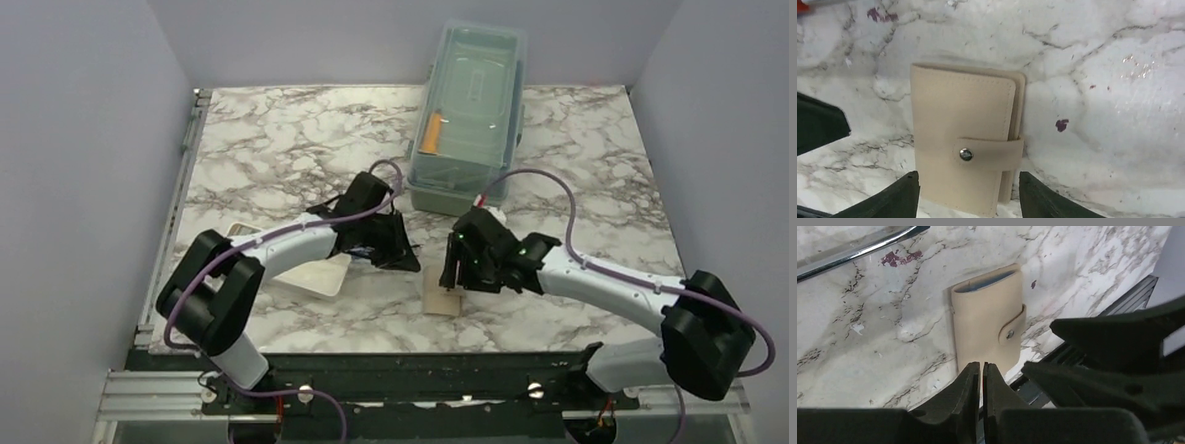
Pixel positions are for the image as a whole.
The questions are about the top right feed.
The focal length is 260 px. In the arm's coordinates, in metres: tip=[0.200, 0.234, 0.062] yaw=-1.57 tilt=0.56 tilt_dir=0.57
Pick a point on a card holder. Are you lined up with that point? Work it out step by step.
Card holder: at (963, 143)
Spot straight below the gripper: (984, 156)
Error right in the image ~ -0.015 m
Error up in the image ~ 0.009 m
Image right, in the arm's axes = (cos(yaw), sin(yaw)) = (cos(-1.57), sin(-1.57)) = (0.001, -1.000)
Image up, in the arm's axes = (-sin(yaw), cos(yaw)) = (1.000, 0.001)
Move = error right * image right + error up * image up = -0.015 * (0.001, -1.000) + 0.009 * (1.000, 0.001) = (0.009, 0.015) m
Target = tip + move = (0.200, 0.234) + (0.009, 0.015) = (0.209, 0.249) m
Length of the move = sqrt(0.009**2 + 0.015**2) = 0.017 m
Lined up (within 0.02 m)? 0.017 < 0.02, so yes
